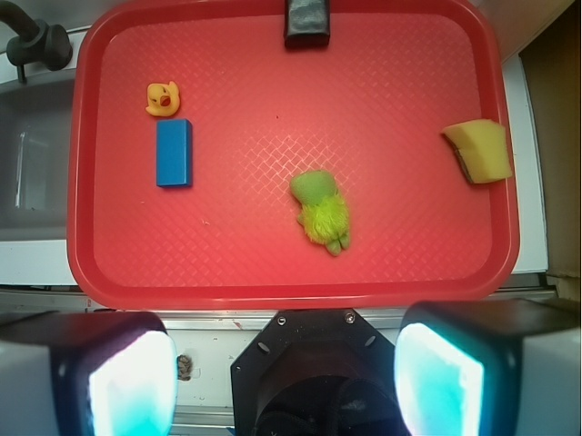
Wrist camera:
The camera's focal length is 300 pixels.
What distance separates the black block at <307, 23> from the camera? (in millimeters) About 265 millimeters.
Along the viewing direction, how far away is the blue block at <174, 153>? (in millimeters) About 270 millimeters.
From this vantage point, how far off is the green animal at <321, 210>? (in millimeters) About 253 millimeters.
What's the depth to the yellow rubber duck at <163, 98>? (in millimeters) About 270 millimeters.
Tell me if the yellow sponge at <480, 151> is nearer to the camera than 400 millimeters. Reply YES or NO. YES.
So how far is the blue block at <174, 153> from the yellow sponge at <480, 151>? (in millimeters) About 271 millimeters.
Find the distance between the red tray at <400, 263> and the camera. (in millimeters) About 270 millimeters.
